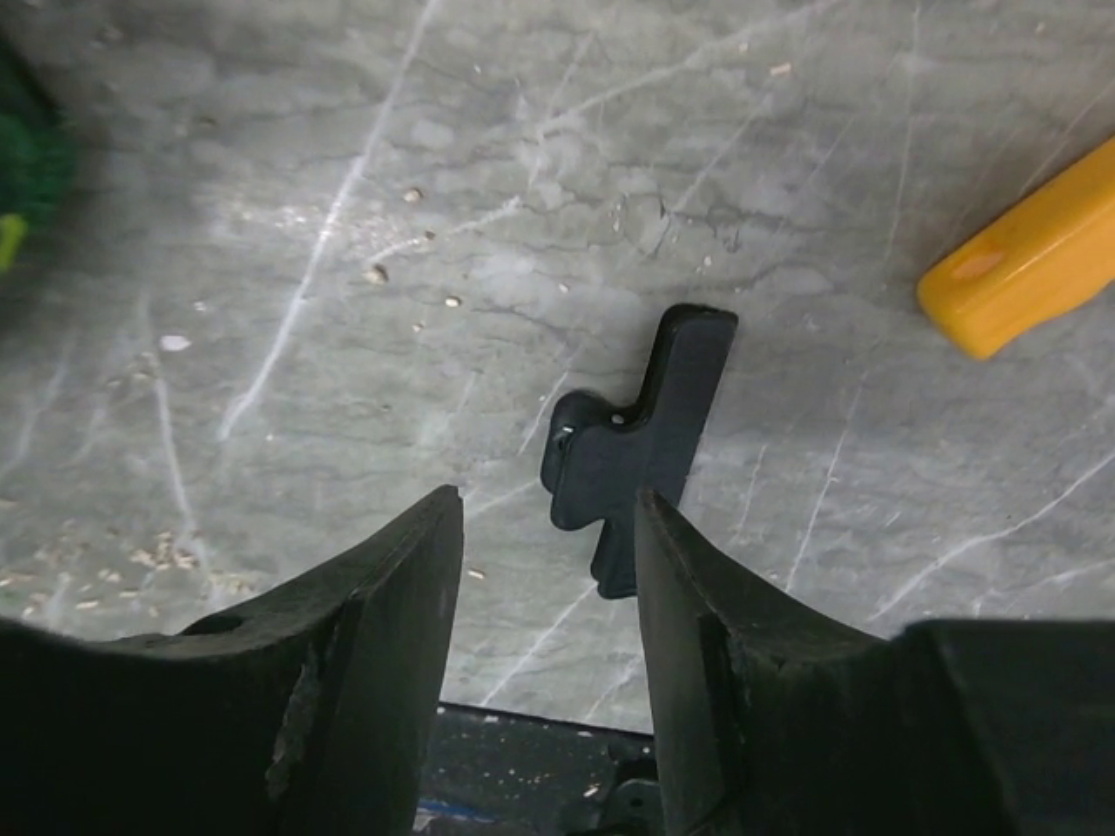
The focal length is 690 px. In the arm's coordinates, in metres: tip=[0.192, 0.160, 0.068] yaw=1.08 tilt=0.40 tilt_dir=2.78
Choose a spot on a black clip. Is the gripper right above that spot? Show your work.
Black clip: pixel (610, 451)
Spot straight below the gripper: (565, 385)
Error right in the picture ≈ 0.014 m
Error up in the picture ≈ -0.013 m
Picture right, in the arm's axes = (cos(yaw), sin(yaw)) = (cos(1.08), sin(1.08)) = (0.471, 0.882)
Picture up, in the arm's axes = (-sin(yaw), cos(yaw)) = (-0.882, 0.471)
Move = error right * picture right + error up * picture up = 0.014 * (0.471, 0.882) + (-0.013) * (-0.882, 0.471) = (0.018, 0.006) m
Target = tip + move = (0.192, 0.160) + (0.018, 0.006) = (0.210, 0.166) m
Distance to move = sqrt(0.018^2 + 0.006^2) = 0.019 m
Lined up (within 0.02 m)? 0.019 < 0.02, so yes
